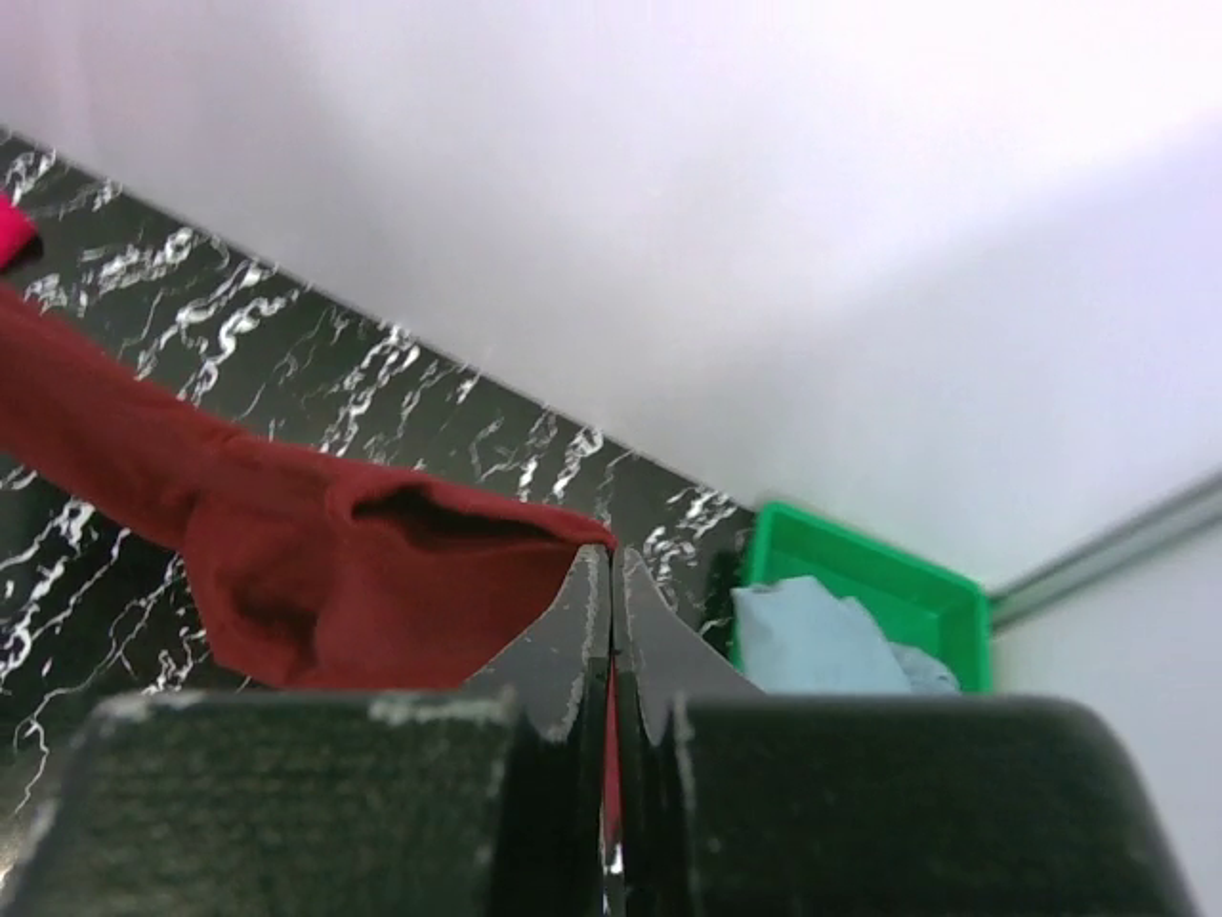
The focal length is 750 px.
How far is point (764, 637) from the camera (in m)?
0.598
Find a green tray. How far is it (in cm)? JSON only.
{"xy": [930, 610], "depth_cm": 76.0}
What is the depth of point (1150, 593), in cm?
58.2
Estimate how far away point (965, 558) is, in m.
0.725
